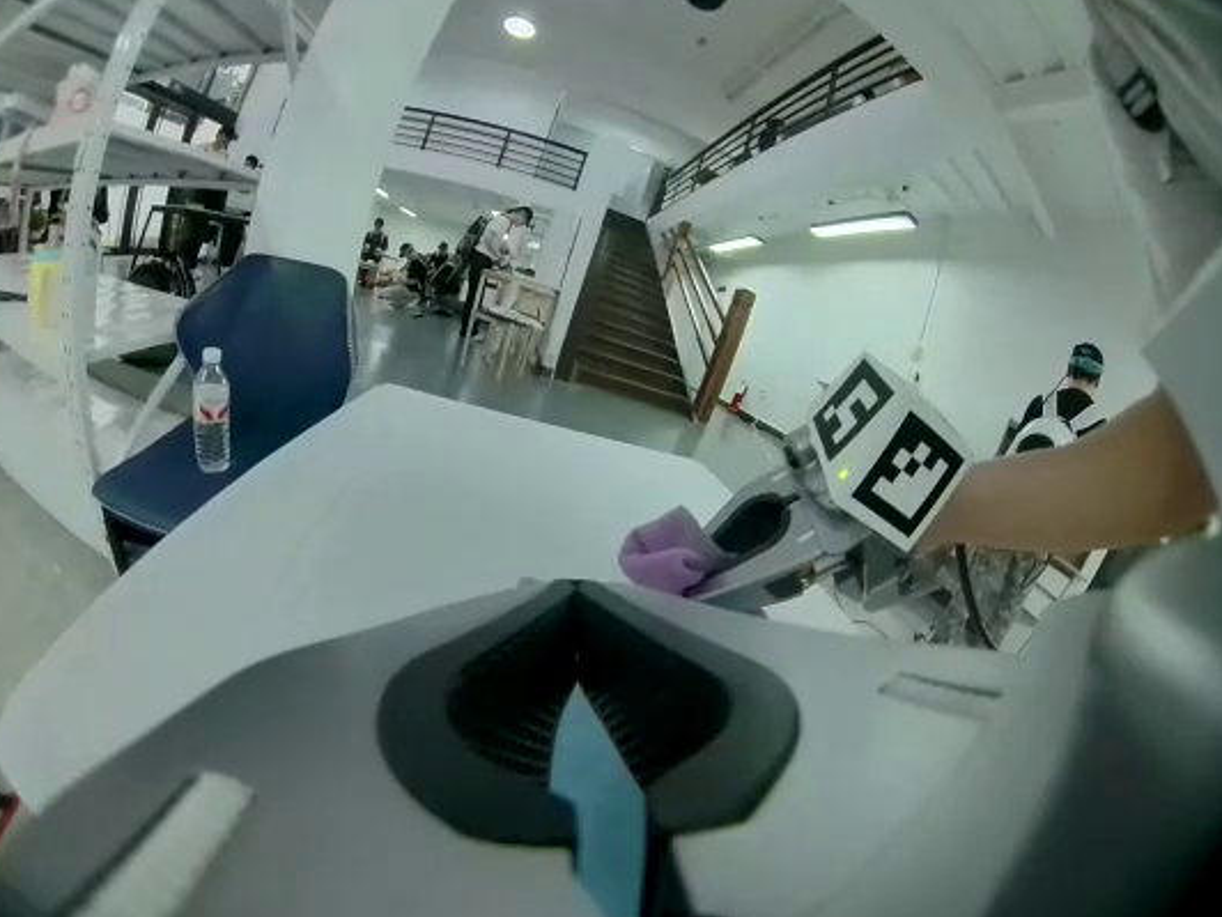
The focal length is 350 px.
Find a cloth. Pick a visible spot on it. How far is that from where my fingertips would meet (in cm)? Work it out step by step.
Where the fingertips would meet: pixel (595, 569), depth ≈ 11.0 cm
Cloth: pixel (671, 557), depth ≈ 21.6 cm
Ahead = object depth − fingertip depth = 21.6 − 11.0 = 10.6 cm
Right of the fingertips ≈ 5.9 cm
Down from the fingertips ≈ 4.5 cm
Straight-line distance = √(ahead² + right² + down²) = √(10.6² + 5.9² + 4.5²) = 12.9 cm
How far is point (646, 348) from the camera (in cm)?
328.2
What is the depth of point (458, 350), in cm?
274.9
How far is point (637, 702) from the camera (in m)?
0.073
